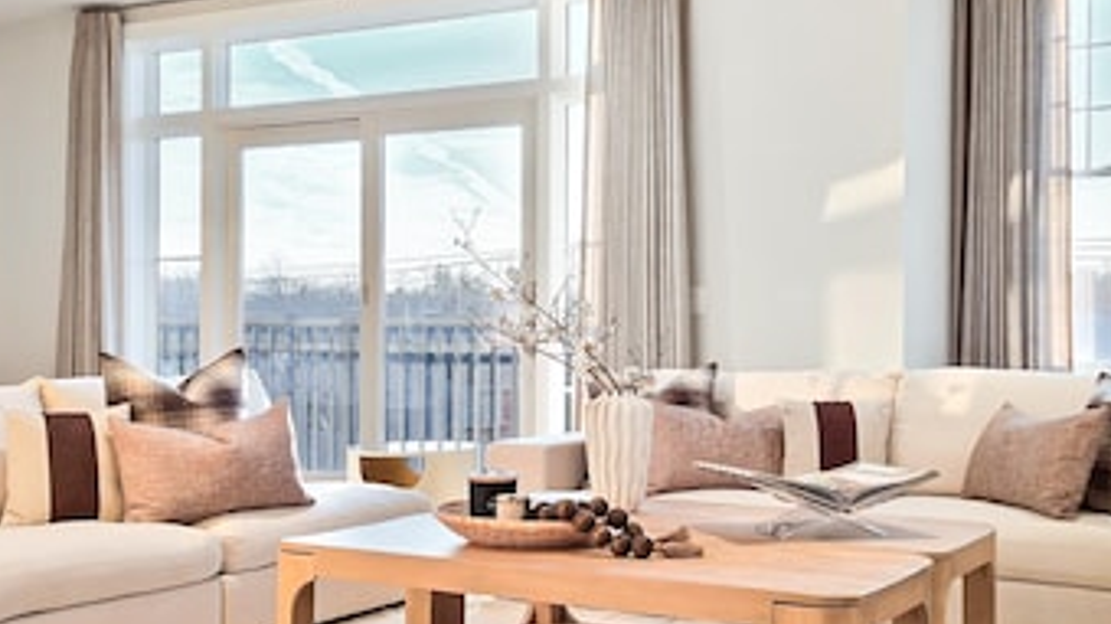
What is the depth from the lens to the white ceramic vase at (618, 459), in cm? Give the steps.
Opposite edges: (618, 393), (618, 509)
Physical size across the view: about 27.1 cm
Apparent size = 509 - 393 = 116 px
Focal length: about 1440 px
Depth = focal length * physical size / apparent size = 1440 * 27.1 / 116 = 336.4 cm
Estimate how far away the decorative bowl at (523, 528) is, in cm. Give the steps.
Opposite edges: (435, 515), (592, 540)
Physical size across the view: about 32.9 cm
Apparent size = sqrt((592 - 435)^2 + (540 - 515)^2) = 159 px
Depth = focal length * physical size / apparent size = 1440 * 32.9 / 159 = 298.0 cm
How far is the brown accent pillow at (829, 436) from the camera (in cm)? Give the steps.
Opposite edges: (782, 436), (889, 436)
Physical size across the view: about 34.8 cm
Apparent size = 889 - 782 = 107 px
Depth = focal length * physical size / apparent size = 1440 * 34.8 / 107 = 468.3 cm
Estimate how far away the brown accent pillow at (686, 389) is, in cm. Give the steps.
Opposite edges: (654, 397), (722, 397)
Physical size across the view: about 23.1 cm
Apparent size = 722 - 654 = 68 px
Depth = focal length * physical size / apparent size = 1440 * 23.1 / 68 = 489.2 cm
